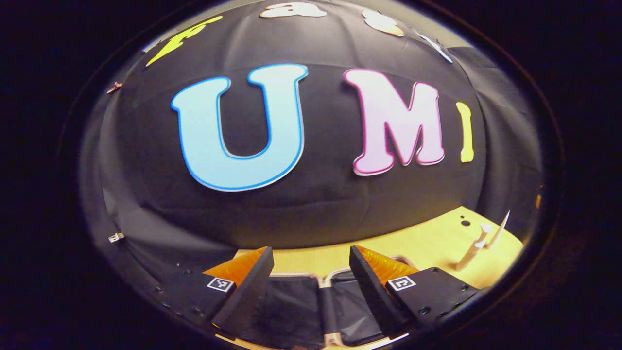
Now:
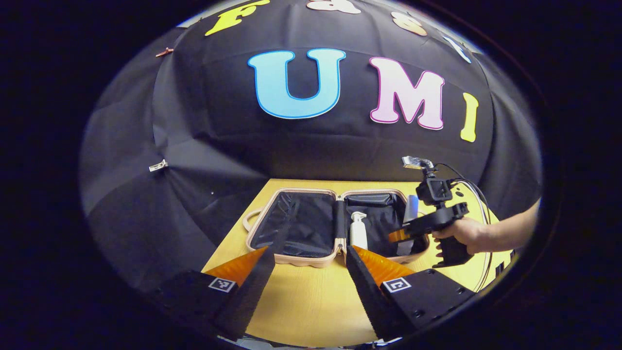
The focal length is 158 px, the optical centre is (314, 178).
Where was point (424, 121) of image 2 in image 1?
[424, 155]
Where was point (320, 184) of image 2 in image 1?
[299, 256]
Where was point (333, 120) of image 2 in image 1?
[300, 185]
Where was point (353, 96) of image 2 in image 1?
[325, 140]
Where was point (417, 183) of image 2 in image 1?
[414, 226]
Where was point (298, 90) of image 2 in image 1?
[239, 141]
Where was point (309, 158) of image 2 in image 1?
[277, 233]
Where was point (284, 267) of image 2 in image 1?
out of view
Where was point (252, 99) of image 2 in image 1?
[181, 163]
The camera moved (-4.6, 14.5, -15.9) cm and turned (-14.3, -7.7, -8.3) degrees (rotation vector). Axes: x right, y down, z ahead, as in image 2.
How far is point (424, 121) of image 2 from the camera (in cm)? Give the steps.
Match in image 1: (424, 155)
Lens distortion: too large to triangulate
Depth ≈ 46.9 cm
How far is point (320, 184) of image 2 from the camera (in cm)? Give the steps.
Match in image 1: (299, 256)
Lens distortion: too large to triangulate
Depth ≈ 70.6 cm
